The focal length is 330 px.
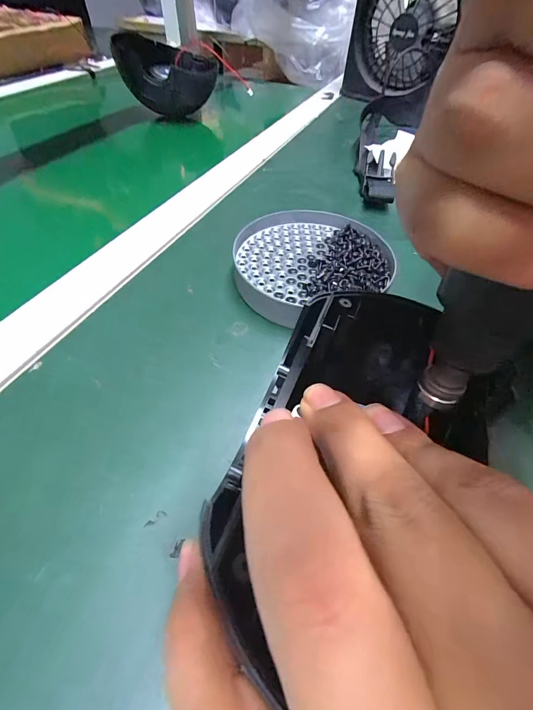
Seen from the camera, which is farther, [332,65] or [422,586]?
[332,65]

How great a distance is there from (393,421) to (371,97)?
599mm

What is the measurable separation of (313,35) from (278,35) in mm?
76

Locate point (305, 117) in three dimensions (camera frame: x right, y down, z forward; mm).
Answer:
(59, -359, 501)

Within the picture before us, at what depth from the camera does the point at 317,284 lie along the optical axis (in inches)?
8.76

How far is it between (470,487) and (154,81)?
1.764 ft

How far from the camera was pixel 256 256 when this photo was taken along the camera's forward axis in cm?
24.7

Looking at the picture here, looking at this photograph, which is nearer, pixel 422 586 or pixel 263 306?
pixel 422 586

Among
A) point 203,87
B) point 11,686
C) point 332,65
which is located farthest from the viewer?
point 332,65

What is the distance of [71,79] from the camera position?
569 mm

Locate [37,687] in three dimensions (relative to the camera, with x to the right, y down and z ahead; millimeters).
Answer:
(-229, 333, 332)

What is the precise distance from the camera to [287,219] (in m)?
0.270

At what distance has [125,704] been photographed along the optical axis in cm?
34.9

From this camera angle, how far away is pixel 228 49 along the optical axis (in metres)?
0.869

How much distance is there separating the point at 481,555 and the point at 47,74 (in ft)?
2.712

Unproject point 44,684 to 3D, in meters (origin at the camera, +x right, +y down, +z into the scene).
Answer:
(-0.225, 0.334, 0.336)

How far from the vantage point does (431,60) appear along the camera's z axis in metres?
0.459

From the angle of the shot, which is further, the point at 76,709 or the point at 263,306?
the point at 76,709

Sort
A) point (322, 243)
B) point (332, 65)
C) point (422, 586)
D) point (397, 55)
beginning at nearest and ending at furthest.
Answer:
point (422, 586) → point (322, 243) → point (397, 55) → point (332, 65)

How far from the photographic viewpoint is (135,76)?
1.350 feet

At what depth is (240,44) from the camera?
33.09 inches

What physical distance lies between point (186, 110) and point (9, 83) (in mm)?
331

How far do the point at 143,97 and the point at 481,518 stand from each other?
0.553 m
